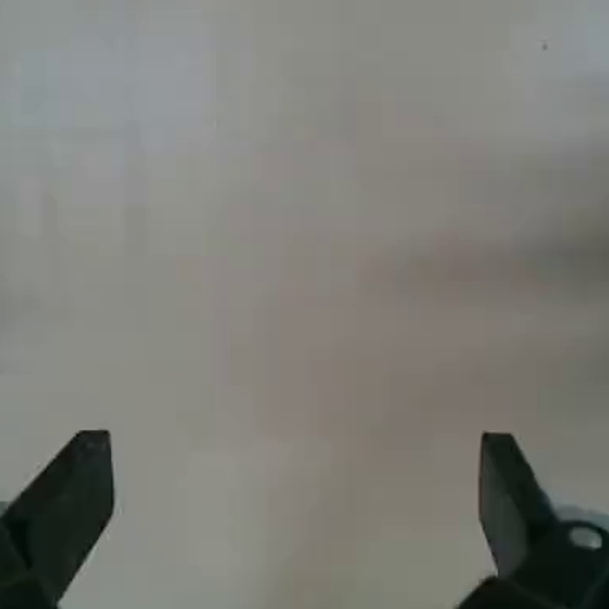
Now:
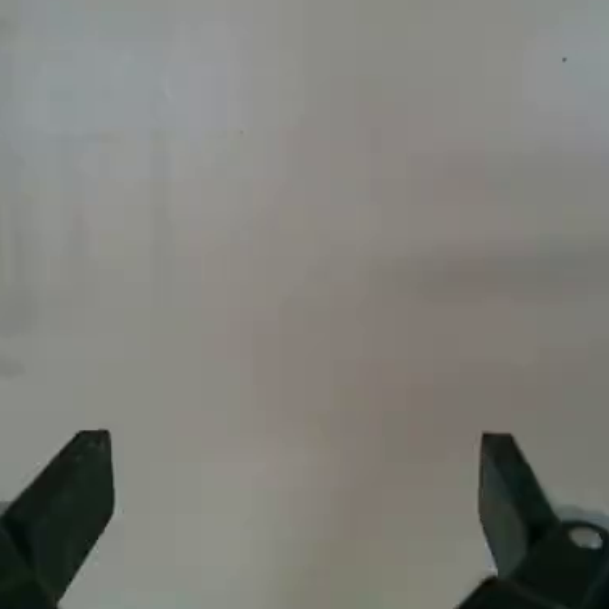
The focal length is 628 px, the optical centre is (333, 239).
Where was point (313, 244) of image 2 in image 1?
[293, 237]
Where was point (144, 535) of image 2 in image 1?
[127, 534]
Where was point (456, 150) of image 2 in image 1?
[436, 141]
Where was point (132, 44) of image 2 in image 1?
[106, 36]
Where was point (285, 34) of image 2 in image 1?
[261, 25]
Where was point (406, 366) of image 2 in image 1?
[389, 360]
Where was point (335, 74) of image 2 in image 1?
[313, 65]
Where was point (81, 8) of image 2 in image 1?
[52, 1]
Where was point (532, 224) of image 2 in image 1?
[514, 215]
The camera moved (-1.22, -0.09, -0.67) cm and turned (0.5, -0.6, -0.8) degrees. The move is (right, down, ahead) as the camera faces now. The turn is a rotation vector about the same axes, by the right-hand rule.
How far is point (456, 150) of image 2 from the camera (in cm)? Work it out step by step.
Match in image 1: (436, 141)
Lens distortion: small
Corrected for the turn = (436, 141) rotated by (-0.5, 0.6, 0.8) degrees = (444, 148)
Parallax in x = 444 − 456 = -12 px
Pixels from centre = 444 − 333 = 111 px
Depth = (focal length × move right − pixels from centre × move ahead) / parallax = (628 × (-1.22) − 111 × (-0.67)) / (-12) = (-766.16 − (-74.37)) / (-12) = -691.79 / (-12) = 57.6 cm
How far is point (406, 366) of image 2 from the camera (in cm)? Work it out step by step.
Match in image 1: (389, 360)
Lens distortion: small
Corrected for the turn = (389, 360) rotated by (-0.5, 0.6, 0.8) degrees = (394, 367)
Parallax in x = 394 − 406 = -12 px
Pixels from centre = 394 − 333 = 61 px
Depth = (focal length × move right − pixels from centre × move ahead) / parallax = (628 × (-1.22) − 61 × (-0.67)) / (-12) = (-766.16 − (-40.87)) / (-12) = -725.29 / (-12) = 60.4 cm
